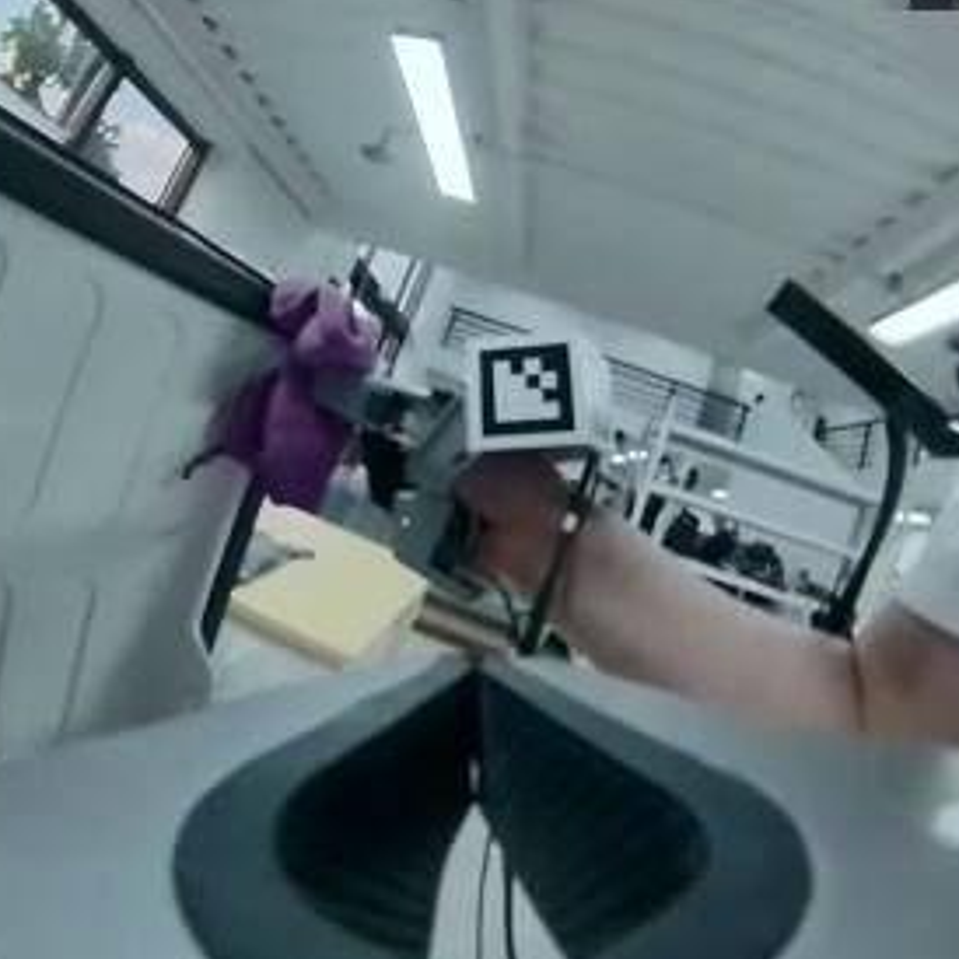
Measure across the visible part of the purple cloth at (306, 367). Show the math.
Actual size ≈ 13.8 cm
Edges: (260, 479), (338, 292)
Size in the image = √((338 - 260)² + (479 - 292)²) = 203 px
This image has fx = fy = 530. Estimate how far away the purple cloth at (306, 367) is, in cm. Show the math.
Depth = focal length × actual size / size in the image = 530 × 13.8 / 203 = 36.0 cm
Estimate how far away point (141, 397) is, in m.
0.267
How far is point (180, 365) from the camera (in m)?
0.285
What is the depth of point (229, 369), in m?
0.317
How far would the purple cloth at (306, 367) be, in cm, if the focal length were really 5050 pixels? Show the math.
Depth = focal length × actual size / size in the image = 5050 × 13.8 / 203 = 343.3 cm
